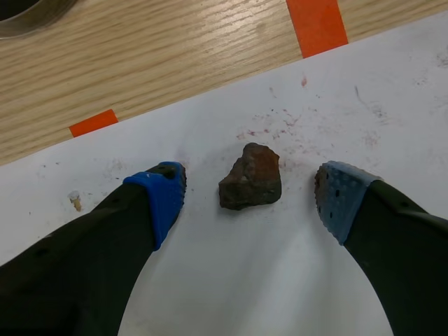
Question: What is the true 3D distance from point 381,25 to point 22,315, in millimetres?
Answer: My estimate is 154 mm.

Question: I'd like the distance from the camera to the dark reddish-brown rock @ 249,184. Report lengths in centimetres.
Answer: Somewhere near 10.6 cm.

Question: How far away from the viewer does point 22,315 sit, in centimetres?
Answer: Its depth is about 5.2 cm.

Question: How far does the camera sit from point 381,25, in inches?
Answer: Looks like 4.6 in.

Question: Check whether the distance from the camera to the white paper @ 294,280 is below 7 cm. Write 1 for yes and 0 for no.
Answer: 0

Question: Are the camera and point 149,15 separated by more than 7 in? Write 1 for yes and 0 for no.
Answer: 0

